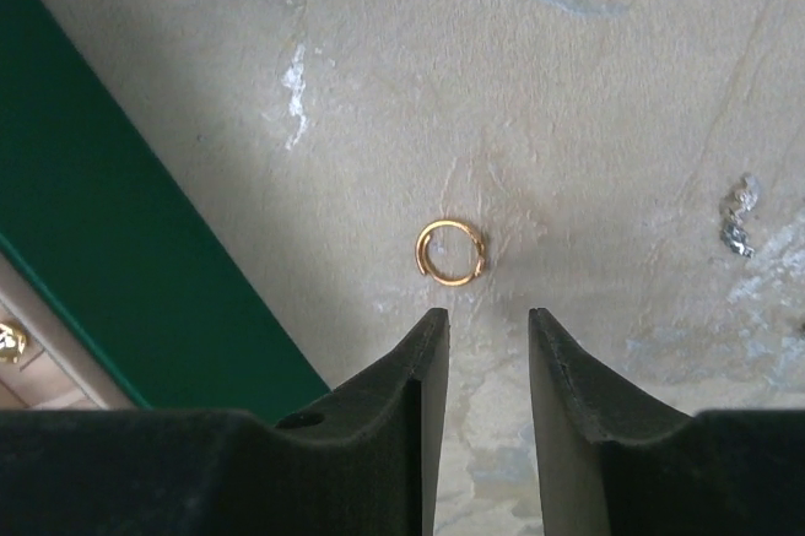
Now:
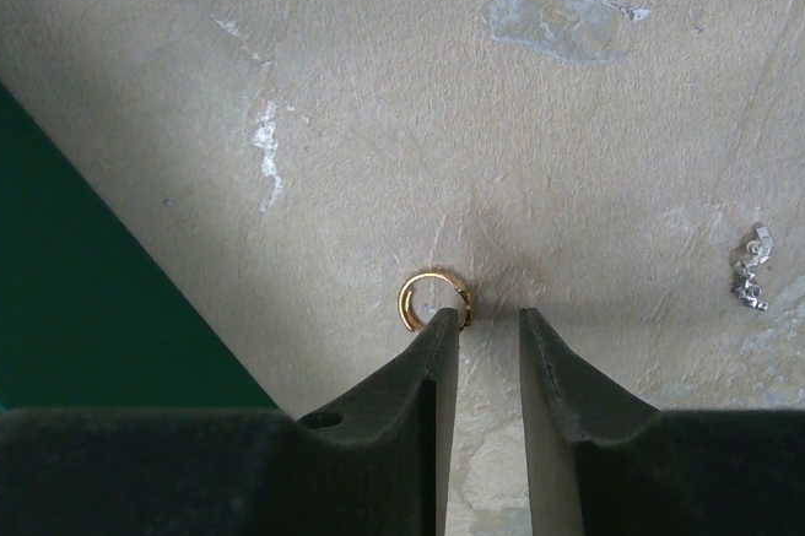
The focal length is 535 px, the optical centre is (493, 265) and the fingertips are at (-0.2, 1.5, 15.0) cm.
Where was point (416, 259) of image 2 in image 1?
[428, 198]
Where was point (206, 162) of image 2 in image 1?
[238, 100]
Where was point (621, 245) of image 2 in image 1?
[619, 191]
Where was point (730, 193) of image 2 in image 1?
[721, 143]
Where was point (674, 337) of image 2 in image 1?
[665, 282]
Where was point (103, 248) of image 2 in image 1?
[140, 176]
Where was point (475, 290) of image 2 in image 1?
[481, 231]
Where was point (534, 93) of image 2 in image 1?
[543, 43]
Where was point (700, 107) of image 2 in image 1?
[695, 60]
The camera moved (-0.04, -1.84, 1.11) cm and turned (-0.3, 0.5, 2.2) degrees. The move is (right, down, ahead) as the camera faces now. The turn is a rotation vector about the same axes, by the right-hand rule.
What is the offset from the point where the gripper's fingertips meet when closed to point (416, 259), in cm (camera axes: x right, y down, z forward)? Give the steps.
Match in image 1: (428, 198)
Lens distortion: small
Corrected for the turn = (428, 198) rotated by (0.3, -0.5, -2.2) degrees = (421, 198)
Parallax in y = 198 - 259 = -61 px
Pixels from centre = 198 - 265 = -67 px
Depth = (focal length * move down - pixels from centre * move ahead) / parallax = (535 * (-1.84) - (-67) * 1.11) / (-61) = (-984.4 - (-74.37)) / (-61) = -910.03 / (-61) = 14.9 cm
Right of the camera = (x - centre x) * depth / focal length = (416 - 493) * 14.9 / 535 = -2.1 cm
Down from the camera = (y - centre y) * depth / focal length = (259 - 265) * 14.9 / 535 = -0.2 cm
From the fingertips = (right, down, depth) - fingertips = (-2.1, -0.2, 14.9) - (-0.2, 1.5, 15.0) = (-1.9, -1.7, -0.1) cm
Between the fingers? maybe
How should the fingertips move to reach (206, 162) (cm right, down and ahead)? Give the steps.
Match in image 1: (238, 100)
Lens distortion: small
Corrected for the turn = (238, 100) rotated by (0.3, -0.5, -2.2) degrees = (226, 106)
Parallax in y = 106 - 162 = -56 px
Pixels from centre = 106 - 265 = -159 px
Depth = (focal length * move down - pixels from centre * move ahead) / parallax = (535 * (-1.84) - (-159) * 1.11) / (-56) = (-984.4 - (-176.49)) / (-56) = -807.91 / (-56) = 14.4 cm
Right of the camera = (x - centre x) * depth / focal length = (206 - 493) * 14.4 / 535 = -7.7 cm
Down from the camera = (y - centre y) * depth / focal length = (162 - 265) * 14.4 / 535 = -2.8 cm
From the fingertips = (right, down, depth) - fingertips = (-7.7, -2.8, 14.4) - (-0.2, 1.5, 15.0) = (-7.5, -4.3, -0.6) cm
Between the fingers? no
